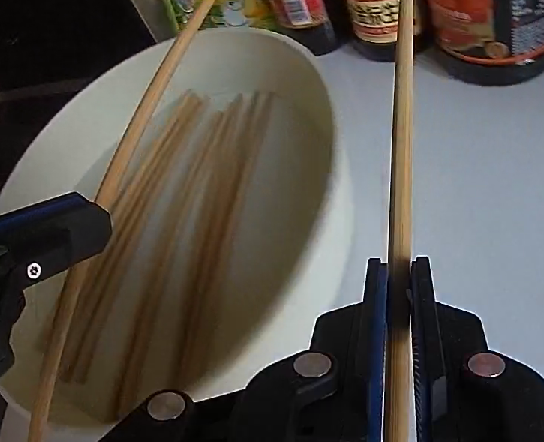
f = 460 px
[request] Estimate how far from the lens the spot at pixel (316, 106) is. (in centimetres) Number only.
[reply] 29.0
[request] Between the spot at pixel (467, 266) and the spot at pixel (117, 173), what's closest to the camera?
[reply] spot at pixel (117, 173)
[request] I'd like the distance from the camera to the spot at pixel (461, 204). (in centimetres) Number only.
[reply] 26.1
[request] Depth reading at the spot at pixel (315, 67)? (in centimetres) Number only.
[reply] 25.1
[request] i need the depth for the spot at pixel (229, 139)
(in centimetres) Number only.
[reply] 33.2
[request] Give the 3D distance separating the spot at pixel (461, 204) and the spot at pixel (79, 97). (in centimetres) Number only.
[reply] 31.1
[request] how far is the spot at pixel (316, 106) from the spot at pixel (117, 173) in real life
(in centimetres) Number only.
[reply] 15.9
